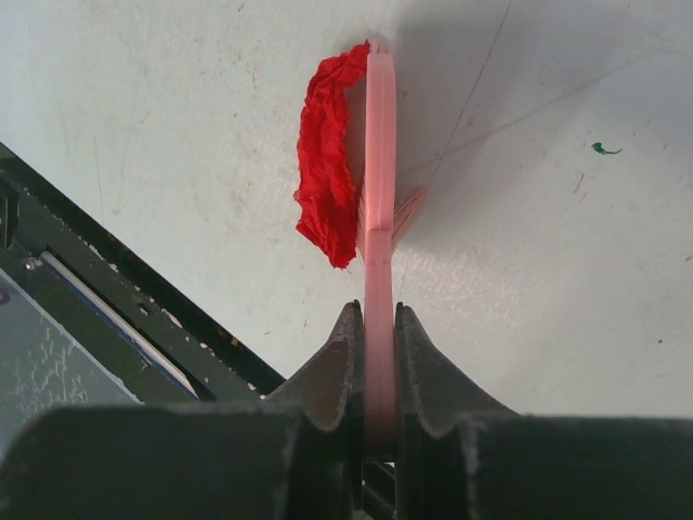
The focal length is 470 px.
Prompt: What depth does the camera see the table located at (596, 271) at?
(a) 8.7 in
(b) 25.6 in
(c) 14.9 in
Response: a

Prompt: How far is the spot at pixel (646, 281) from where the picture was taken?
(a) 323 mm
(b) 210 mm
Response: b

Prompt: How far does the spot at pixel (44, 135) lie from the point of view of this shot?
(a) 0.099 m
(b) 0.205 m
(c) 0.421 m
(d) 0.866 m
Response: c

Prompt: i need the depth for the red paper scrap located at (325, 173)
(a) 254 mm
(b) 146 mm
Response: a

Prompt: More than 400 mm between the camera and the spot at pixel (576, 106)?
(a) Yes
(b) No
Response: b

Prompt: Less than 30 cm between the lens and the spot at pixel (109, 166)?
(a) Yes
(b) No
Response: b

